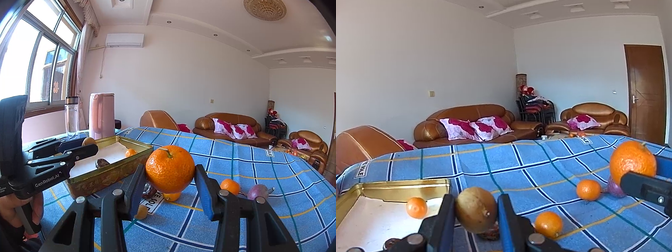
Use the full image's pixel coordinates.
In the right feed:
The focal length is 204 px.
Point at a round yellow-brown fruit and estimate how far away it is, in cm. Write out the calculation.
Pixel: (475, 208)
Edges: (460, 193), (492, 225)
Apparent span = sqrt((492 - 460)^2 + (225 - 193)^2) = 45 px
True span ≈ 2.6 cm
Depth = focal length * true span / apparent span = 204 * 2.6 / 45 = 11.8 cm
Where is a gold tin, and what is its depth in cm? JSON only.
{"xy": [362, 190], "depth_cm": 35.3}
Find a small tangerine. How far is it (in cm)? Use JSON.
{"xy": [416, 206], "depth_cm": 29.9}
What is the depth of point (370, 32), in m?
2.070
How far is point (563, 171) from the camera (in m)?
0.442
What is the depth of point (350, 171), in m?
0.459
